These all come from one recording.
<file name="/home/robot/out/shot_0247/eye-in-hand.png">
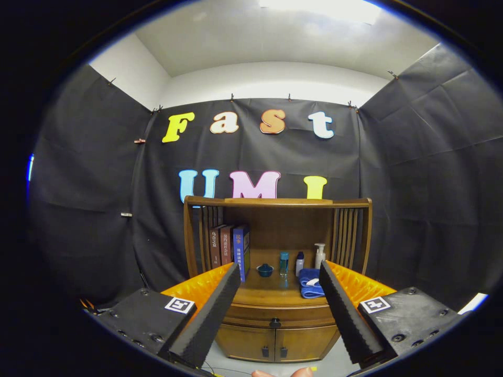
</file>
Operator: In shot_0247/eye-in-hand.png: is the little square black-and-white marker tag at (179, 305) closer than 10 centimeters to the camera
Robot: yes
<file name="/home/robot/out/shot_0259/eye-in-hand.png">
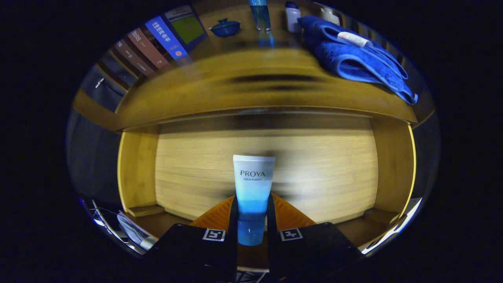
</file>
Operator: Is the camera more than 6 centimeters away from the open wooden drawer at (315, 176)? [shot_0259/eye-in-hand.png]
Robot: yes
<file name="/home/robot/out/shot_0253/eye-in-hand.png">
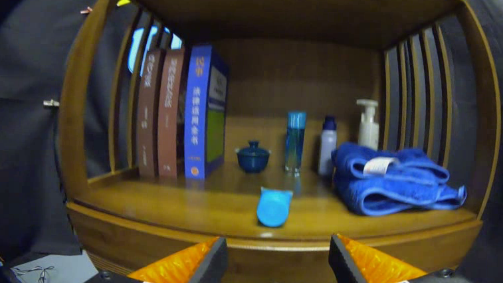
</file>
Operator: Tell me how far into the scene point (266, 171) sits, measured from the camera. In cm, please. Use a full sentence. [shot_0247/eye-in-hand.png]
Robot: Point (266, 171) has a depth from the camera of 109.0 centimeters.
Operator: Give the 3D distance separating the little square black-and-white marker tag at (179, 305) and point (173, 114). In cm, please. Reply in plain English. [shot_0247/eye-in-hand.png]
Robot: Straight-line distance, the little square black-and-white marker tag at (179, 305) to point (173, 114): 157.4 centimeters.
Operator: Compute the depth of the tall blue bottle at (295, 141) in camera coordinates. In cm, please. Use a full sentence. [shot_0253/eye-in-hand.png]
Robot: The distance from the camera to the tall blue bottle at (295, 141) is 38.4 centimeters.
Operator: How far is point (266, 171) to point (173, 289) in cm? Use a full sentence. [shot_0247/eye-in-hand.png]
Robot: The Euclidean distance from point (266, 171) to point (173, 289) measures 103.6 centimeters.
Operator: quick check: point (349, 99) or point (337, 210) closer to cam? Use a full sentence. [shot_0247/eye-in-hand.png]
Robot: For point (349, 99) versus point (337, 210), closer to the camera is point (337, 210).
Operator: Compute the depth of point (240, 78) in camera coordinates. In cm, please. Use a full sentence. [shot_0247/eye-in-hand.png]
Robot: The distance between the lens and point (240, 78) is 128.4 centimeters.
